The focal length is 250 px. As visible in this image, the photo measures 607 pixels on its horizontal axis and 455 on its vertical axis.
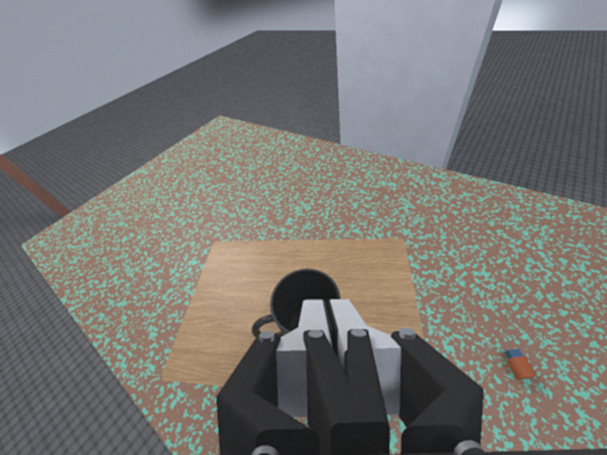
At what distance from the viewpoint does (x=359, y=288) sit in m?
0.42

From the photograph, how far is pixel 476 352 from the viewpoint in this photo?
0.34 m

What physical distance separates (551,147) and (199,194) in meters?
2.24

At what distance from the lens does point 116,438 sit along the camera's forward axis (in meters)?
1.01

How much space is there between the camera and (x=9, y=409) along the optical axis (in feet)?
3.73

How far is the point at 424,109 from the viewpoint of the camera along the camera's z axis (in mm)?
1233

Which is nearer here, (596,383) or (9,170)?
(596,383)

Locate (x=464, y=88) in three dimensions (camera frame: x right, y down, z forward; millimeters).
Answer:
(687, -593, 1083)

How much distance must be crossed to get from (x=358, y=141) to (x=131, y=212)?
1.32m

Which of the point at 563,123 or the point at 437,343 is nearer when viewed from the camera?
the point at 437,343

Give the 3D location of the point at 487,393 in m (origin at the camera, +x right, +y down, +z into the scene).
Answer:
(0.224, 0.203, 0.309)

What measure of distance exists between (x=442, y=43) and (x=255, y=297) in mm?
1224

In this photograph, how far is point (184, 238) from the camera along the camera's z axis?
557 millimetres

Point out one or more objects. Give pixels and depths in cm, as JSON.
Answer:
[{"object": "mug", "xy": [294, 297], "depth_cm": 37.5}, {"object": "plug", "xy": [519, 365], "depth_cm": 30.6}]

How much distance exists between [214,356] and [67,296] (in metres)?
0.36

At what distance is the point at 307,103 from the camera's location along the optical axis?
2.67 metres

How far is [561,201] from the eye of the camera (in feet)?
1.55

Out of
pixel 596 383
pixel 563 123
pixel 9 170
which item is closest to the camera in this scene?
pixel 596 383
